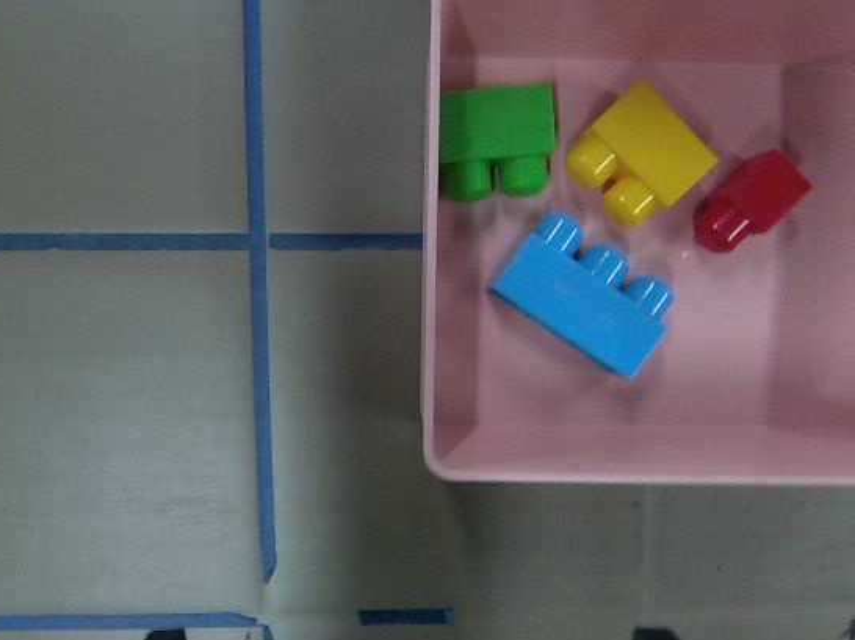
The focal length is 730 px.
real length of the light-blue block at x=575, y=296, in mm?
Approximately 96 millimeters
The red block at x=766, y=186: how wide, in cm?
Approximately 3.7 centimeters
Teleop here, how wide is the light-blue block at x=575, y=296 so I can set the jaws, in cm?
Approximately 5.8 centimeters
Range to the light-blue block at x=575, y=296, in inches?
Approximately 16.0 inches
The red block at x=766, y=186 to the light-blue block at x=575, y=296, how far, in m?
Approximately 0.121 meters
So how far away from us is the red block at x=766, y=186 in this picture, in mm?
Approximately 401 millimeters
